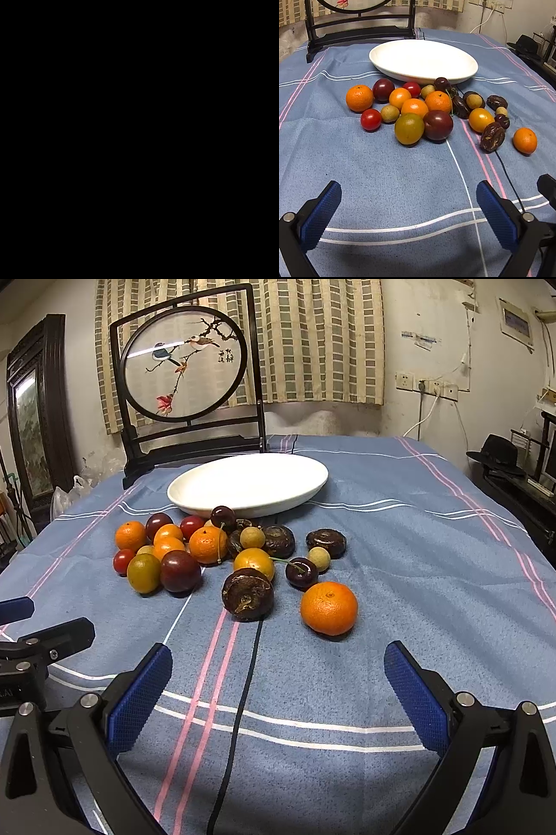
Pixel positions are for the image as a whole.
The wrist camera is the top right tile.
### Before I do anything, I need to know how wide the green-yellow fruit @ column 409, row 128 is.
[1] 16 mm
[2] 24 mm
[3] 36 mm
[3]

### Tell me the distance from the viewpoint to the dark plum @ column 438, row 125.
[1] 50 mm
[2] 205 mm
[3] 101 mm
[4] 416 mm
[2]

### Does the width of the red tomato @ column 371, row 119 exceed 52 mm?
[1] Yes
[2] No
[2]

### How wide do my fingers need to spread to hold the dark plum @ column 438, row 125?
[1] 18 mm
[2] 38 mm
[2]

